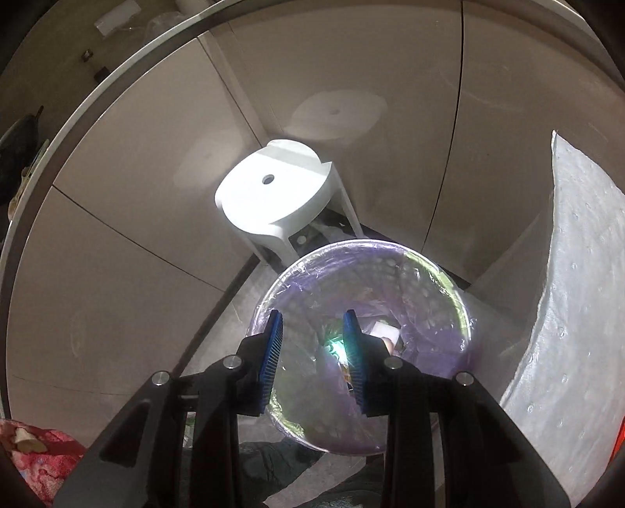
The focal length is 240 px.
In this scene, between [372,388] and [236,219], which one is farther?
[236,219]

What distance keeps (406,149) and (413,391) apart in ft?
1.48

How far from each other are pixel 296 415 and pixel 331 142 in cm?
55.3

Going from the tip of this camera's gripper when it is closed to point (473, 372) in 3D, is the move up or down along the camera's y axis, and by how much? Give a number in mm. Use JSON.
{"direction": "down", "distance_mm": 89}

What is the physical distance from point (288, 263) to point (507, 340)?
523mm

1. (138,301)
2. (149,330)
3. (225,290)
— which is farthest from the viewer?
(225,290)

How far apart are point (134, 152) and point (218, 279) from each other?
0.54m

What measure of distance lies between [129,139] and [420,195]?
26.14 inches

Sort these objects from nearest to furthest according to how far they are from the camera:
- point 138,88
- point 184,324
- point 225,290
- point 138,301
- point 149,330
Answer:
point 138,88 → point 138,301 → point 149,330 → point 184,324 → point 225,290

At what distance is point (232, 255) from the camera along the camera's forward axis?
83.1 cm

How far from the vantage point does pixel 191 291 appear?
73.6 cm

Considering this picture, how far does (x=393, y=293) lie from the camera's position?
13.65 inches

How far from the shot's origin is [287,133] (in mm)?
605

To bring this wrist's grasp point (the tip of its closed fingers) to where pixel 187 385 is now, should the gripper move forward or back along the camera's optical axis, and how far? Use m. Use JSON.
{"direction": "back", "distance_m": 0.060}

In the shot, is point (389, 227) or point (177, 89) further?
point (389, 227)

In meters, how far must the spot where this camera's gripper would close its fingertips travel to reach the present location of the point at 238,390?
0.07

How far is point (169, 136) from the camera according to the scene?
0.44 metres

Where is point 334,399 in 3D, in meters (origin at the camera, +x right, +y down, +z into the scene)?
(0.032, 0.201, 0.298)

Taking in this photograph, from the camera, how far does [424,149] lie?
0.38 m

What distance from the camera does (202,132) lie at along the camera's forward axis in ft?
1.66

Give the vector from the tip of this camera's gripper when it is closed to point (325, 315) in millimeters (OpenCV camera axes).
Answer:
(20, 51, 231)

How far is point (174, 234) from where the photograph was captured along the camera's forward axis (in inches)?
23.15

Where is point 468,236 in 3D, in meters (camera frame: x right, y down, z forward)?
(0.372, -0.050, 0.484)

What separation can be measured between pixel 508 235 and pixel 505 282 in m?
0.22

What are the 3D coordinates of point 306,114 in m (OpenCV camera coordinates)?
(-0.012, -0.330, 0.486)

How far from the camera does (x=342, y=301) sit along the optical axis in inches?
14.30

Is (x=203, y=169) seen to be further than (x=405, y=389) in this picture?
Yes
